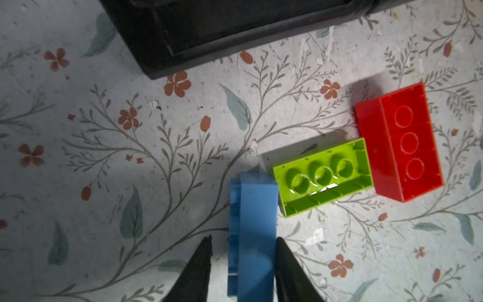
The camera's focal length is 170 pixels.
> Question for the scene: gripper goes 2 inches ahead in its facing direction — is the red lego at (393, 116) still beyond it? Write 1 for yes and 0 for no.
0
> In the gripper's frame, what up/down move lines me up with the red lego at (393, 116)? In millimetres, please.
up 59 millimetres
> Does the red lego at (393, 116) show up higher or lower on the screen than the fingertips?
higher
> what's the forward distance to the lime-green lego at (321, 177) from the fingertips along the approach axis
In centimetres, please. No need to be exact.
3 centimetres
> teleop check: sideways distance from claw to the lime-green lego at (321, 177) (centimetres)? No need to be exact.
right 5 centimetres
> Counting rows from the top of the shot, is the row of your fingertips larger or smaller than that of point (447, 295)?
smaller
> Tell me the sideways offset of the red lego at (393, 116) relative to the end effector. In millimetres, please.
right 93 millimetres
